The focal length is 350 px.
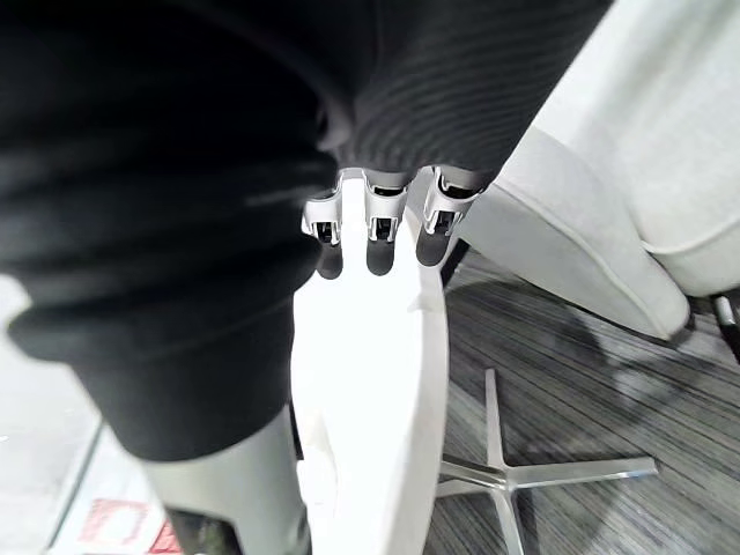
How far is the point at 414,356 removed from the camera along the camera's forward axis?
18.7 cm

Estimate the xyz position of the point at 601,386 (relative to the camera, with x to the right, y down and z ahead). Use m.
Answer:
(0.403, 0.157, 0.582)

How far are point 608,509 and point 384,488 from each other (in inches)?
21.11

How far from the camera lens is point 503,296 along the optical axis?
0.828 meters

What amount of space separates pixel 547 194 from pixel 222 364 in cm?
31.0

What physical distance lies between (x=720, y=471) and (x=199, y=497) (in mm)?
634

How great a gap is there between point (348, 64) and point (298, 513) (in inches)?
3.46

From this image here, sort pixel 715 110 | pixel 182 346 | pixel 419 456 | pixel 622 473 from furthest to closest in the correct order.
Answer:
pixel 622 473, pixel 715 110, pixel 419 456, pixel 182 346

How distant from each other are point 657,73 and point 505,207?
0.606ft

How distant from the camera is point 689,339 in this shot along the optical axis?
51.0 cm

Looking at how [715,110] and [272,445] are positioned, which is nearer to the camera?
[272,445]

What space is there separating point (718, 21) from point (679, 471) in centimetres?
51.9

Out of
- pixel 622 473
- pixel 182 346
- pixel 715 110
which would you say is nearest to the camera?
pixel 182 346

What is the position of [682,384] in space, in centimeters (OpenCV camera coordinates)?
(46.3, 13.1, 49.6)

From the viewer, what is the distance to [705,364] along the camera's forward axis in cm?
48.3

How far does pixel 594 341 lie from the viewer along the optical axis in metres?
0.621

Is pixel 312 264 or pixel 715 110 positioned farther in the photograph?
pixel 715 110

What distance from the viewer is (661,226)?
0.303m

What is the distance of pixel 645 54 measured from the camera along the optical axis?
0.315m

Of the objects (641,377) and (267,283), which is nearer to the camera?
(267,283)

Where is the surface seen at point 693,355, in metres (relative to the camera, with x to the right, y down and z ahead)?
(0.483, 0.090, 0.500)

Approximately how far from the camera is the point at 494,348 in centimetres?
79.2

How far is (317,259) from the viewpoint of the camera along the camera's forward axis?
0.069 metres
